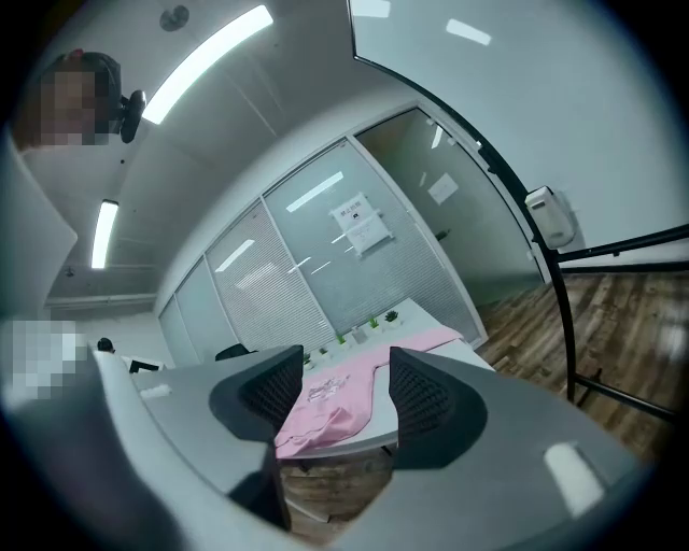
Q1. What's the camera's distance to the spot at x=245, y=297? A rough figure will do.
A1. 1.6 m

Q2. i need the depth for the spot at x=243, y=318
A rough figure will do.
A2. 1.6 m

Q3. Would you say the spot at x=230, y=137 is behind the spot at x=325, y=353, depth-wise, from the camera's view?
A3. yep

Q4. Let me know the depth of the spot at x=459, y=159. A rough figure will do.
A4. 1.3 m

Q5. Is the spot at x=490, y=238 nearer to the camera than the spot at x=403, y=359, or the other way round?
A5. the spot at x=403, y=359

